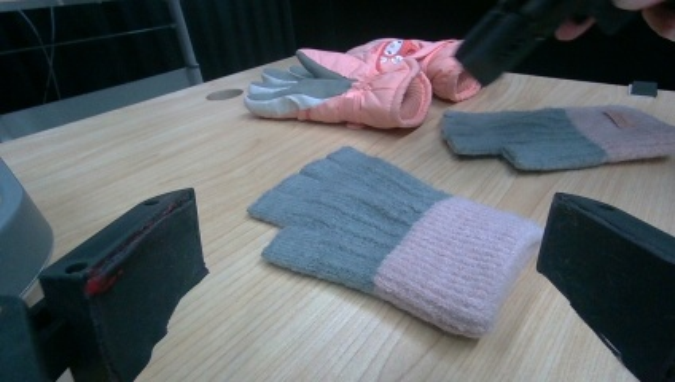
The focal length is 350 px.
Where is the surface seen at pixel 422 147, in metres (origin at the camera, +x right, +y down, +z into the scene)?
(0.072, -0.036, 0.287)

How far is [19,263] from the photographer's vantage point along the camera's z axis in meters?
0.078

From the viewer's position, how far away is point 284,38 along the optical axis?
1849mm

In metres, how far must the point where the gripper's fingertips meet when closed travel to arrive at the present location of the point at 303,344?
0.070

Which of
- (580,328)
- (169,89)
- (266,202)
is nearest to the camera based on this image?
(580,328)

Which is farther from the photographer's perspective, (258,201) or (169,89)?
(169,89)

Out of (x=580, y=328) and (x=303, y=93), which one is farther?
(x=303, y=93)

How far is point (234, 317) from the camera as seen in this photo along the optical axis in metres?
0.158

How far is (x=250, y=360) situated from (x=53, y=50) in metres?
1.637

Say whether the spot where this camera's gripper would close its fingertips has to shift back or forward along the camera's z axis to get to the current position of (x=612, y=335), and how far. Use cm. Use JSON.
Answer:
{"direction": "back", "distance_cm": 4.1}

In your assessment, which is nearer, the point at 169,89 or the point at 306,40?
the point at 306,40

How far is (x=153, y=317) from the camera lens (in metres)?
0.072

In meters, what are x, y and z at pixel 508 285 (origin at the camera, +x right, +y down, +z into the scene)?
(0.071, 0.039, 0.140)

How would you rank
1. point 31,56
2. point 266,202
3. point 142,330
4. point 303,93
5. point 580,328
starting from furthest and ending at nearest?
point 31,56 → point 303,93 → point 266,202 → point 580,328 → point 142,330

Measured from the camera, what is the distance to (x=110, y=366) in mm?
60

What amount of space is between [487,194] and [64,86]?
1670 millimetres

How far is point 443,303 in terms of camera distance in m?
0.139

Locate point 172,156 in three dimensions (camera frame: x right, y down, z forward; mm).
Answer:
(-147, -30, 311)

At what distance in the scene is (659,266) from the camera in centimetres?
6.1

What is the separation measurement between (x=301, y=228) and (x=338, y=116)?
6.16 inches

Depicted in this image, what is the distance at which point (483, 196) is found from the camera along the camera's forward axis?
0.728 feet

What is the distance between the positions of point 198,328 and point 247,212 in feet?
0.287

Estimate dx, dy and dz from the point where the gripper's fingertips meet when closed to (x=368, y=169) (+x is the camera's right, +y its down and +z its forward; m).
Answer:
(0.012, -0.021, 0.124)

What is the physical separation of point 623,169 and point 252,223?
0.837ft

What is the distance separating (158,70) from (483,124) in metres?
1.641

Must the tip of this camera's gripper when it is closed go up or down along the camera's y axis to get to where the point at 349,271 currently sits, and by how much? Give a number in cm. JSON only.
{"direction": "down", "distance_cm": 3.2}

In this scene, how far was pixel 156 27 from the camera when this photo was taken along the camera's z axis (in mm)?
1480
